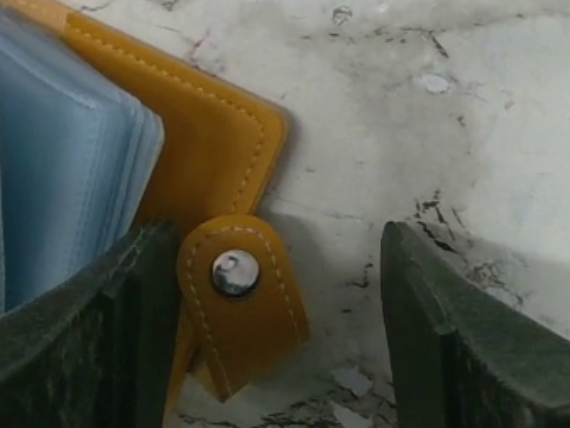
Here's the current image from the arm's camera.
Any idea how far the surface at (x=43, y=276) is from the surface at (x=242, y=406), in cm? 6.0 cm
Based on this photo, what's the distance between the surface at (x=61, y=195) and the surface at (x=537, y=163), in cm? 8.9 cm
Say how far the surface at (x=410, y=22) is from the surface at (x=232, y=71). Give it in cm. 4.0 cm
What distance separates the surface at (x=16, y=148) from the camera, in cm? 13.9 cm
